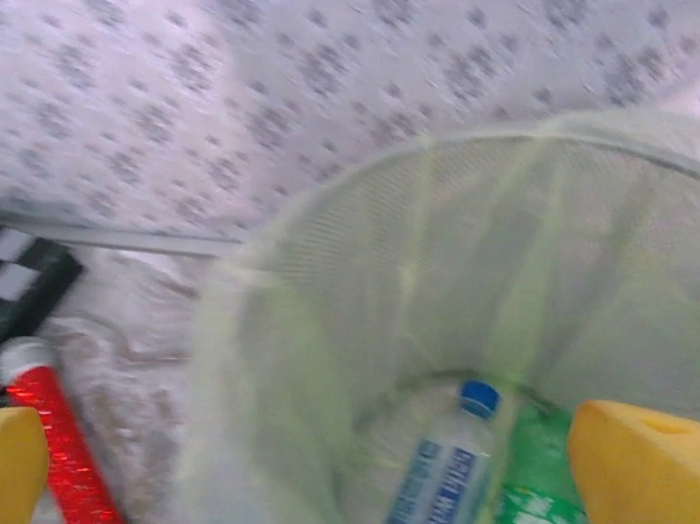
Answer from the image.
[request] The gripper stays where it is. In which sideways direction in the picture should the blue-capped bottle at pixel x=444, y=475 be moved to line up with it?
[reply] Left.
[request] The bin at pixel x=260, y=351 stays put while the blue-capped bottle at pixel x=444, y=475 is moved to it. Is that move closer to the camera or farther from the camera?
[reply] Closer.
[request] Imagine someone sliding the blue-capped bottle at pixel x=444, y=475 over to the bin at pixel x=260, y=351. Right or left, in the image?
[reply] Left.
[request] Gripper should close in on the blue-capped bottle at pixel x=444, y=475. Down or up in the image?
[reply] Down.
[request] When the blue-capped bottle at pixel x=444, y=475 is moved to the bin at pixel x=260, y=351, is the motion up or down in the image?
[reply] Up.
